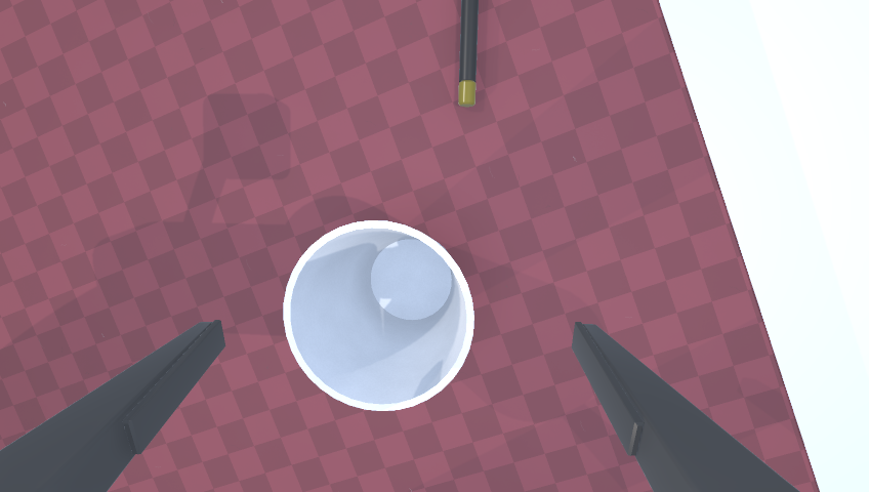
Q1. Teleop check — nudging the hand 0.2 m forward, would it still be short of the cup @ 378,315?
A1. No.

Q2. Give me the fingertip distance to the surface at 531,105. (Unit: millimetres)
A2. Roughly 175 mm.

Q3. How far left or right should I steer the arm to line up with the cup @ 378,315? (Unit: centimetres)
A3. Left: 2.2 cm.

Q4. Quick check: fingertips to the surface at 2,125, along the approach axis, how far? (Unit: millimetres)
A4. Roughly 187 mm.

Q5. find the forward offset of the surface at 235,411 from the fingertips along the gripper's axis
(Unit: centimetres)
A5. Roughly 12.2 cm.

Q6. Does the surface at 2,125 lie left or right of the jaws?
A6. Left.

